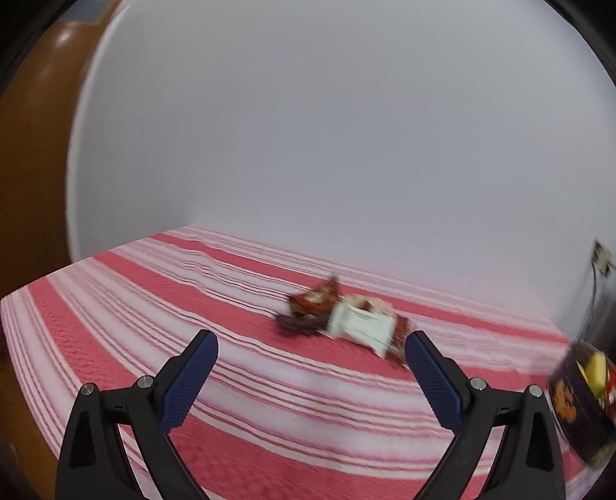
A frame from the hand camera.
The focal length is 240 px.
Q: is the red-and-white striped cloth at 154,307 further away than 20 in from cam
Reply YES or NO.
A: NO
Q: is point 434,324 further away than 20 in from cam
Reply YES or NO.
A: NO
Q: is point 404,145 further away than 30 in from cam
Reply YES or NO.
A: NO
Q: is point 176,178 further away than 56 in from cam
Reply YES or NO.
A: NO
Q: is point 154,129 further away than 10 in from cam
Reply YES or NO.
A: YES
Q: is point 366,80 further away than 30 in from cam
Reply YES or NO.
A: NO
